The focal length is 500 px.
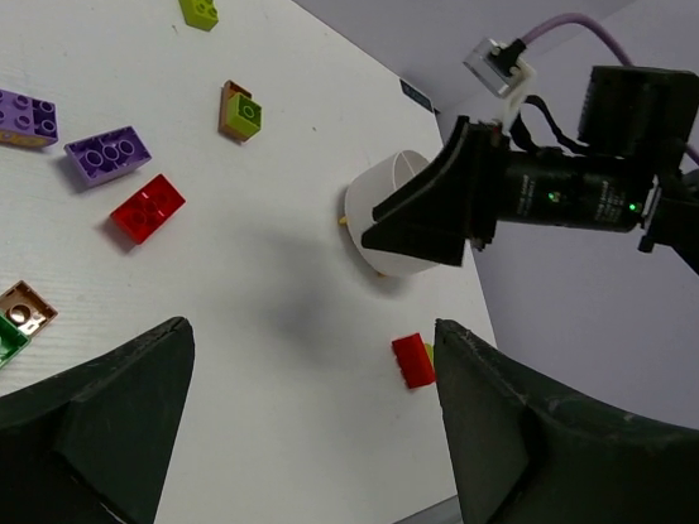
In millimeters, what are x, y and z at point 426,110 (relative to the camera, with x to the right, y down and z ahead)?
(148, -291, 966)

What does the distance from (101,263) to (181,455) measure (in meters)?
0.16

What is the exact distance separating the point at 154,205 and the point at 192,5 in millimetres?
258

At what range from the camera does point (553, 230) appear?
88.6 centimetres

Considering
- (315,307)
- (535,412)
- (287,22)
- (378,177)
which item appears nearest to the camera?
(535,412)

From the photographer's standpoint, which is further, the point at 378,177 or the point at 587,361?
the point at 587,361

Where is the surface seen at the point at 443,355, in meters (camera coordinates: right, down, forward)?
(0.025, 0.025, 0.135)

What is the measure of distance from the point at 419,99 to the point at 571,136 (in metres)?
0.28

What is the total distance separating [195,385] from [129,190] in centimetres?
17.3

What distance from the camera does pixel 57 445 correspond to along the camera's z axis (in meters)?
0.07

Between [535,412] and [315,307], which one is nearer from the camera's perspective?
[535,412]

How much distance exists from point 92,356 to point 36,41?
0.26 meters

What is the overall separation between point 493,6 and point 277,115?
0.44 meters

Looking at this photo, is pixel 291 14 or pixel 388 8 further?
pixel 388 8

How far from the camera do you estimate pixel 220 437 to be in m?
0.40

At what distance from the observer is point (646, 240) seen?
0.35 m

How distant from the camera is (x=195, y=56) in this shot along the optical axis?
1.716 feet

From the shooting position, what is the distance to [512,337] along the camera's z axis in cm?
90.1

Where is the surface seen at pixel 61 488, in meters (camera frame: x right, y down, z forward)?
(-0.046, 0.036, 0.075)

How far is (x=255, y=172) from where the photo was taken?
21.13 inches

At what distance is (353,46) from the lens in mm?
817

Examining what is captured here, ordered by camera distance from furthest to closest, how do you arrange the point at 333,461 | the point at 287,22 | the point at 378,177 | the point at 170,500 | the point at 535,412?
the point at 287,22 → the point at 378,177 → the point at 333,461 → the point at 170,500 → the point at 535,412

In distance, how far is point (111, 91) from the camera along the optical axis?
1.407 feet
